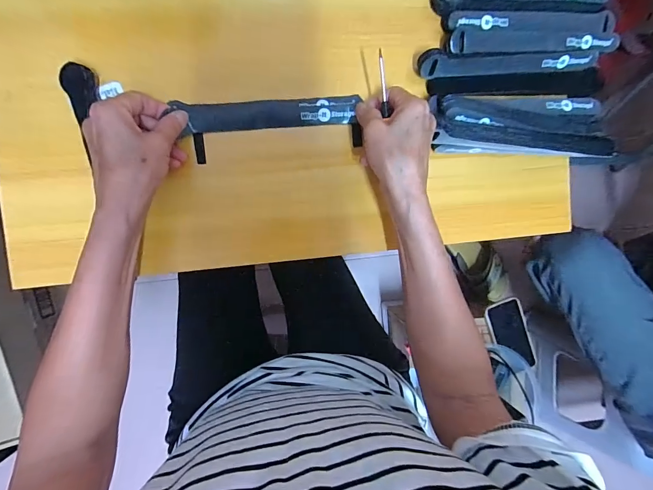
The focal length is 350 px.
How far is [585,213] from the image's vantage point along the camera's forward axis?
105.3 cm

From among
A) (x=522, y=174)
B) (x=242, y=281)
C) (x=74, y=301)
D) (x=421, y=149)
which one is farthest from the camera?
(x=242, y=281)

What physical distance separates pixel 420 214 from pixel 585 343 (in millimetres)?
519

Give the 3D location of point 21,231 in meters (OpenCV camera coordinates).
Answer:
(-0.299, -0.014, 0.337)

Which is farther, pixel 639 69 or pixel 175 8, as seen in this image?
pixel 639 69

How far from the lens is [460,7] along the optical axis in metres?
0.360

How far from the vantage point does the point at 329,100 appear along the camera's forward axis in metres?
0.359

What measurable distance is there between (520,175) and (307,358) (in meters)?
0.334

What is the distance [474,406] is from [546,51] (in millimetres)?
372

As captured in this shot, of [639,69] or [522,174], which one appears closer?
[522,174]

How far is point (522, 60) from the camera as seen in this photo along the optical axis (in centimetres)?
37.8

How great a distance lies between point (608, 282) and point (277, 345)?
543 mm

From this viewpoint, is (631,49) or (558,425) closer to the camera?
(631,49)

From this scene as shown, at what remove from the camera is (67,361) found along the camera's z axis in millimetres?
260

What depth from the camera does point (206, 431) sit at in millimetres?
304

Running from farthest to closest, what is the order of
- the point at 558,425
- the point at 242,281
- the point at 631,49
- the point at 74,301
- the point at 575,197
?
the point at 575,197, the point at 558,425, the point at 631,49, the point at 242,281, the point at 74,301

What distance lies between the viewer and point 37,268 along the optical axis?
348 mm

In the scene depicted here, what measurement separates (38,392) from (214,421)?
0.137m

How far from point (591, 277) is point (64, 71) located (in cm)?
74.9

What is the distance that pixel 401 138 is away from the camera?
30.5 centimetres

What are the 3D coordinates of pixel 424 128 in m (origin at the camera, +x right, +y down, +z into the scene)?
(0.088, -0.105, 0.313)

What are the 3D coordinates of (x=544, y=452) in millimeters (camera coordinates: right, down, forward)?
(146, 139, 238)

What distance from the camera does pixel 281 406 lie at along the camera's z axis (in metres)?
0.326
